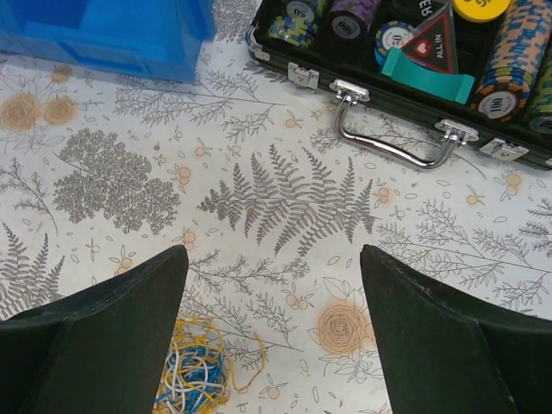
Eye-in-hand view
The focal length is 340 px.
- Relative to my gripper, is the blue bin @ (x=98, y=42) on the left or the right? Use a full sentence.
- The side of the gripper that the blue bin @ (x=98, y=42) is on is the left.
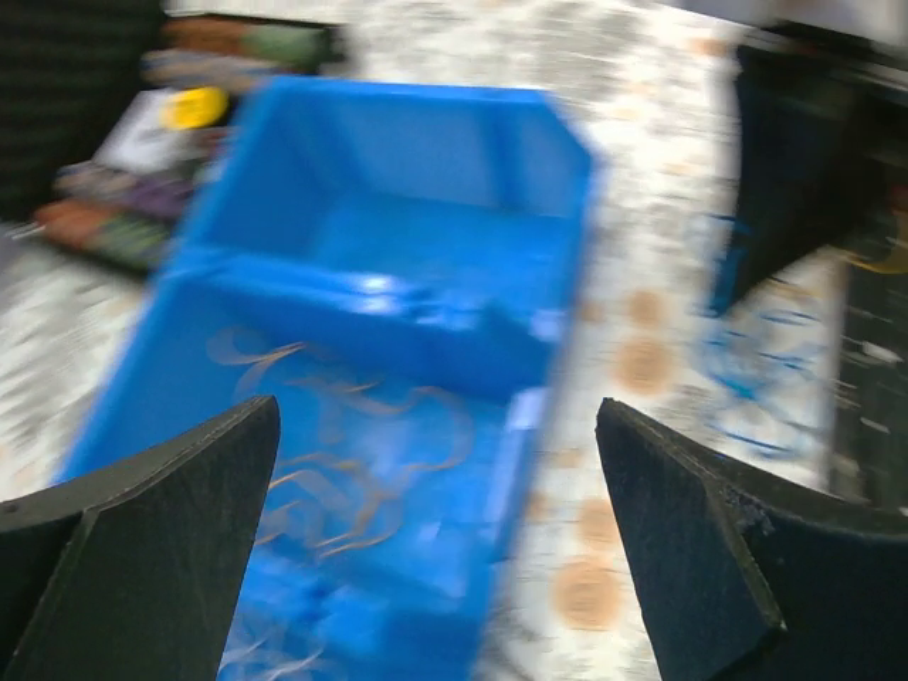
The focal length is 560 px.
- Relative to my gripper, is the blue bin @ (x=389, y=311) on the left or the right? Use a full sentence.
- The side of the gripper that the blue bin @ (x=389, y=311) is on is the left.
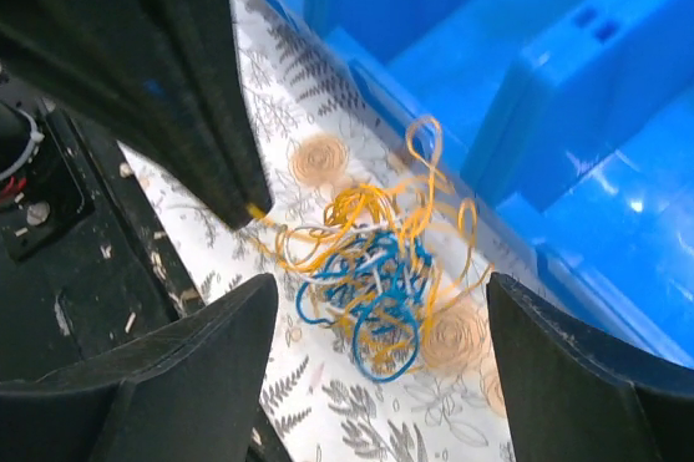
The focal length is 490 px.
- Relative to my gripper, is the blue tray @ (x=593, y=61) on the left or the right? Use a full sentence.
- The side of the gripper that the blue tray @ (x=593, y=61) is on is the right.
